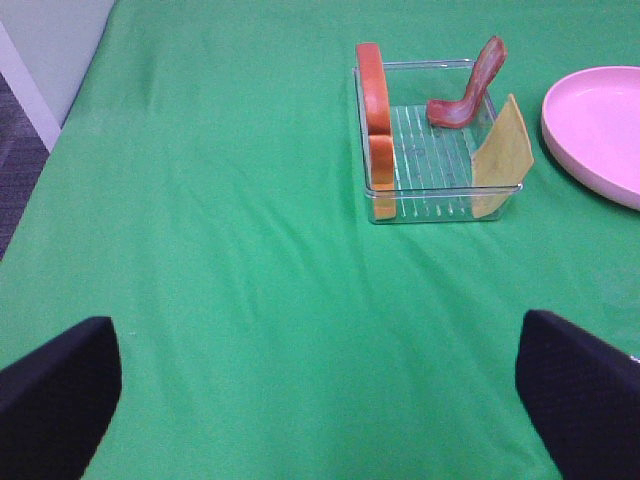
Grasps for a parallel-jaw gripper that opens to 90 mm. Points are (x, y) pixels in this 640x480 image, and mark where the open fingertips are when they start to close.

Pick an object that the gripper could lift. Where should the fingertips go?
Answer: [[345, 142], [413, 118]]

